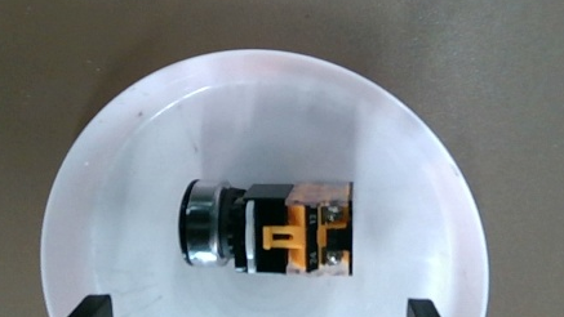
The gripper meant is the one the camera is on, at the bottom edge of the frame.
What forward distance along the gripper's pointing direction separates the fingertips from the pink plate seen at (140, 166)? I'd say 2.3 inches.
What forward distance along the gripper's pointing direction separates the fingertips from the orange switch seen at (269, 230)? I'd say 0.8 inches.
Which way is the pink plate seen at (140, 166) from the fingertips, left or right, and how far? Looks like 2.3 inches to the left.
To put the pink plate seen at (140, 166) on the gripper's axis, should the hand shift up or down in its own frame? You'd move up.
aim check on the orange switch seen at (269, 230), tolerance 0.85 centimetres No
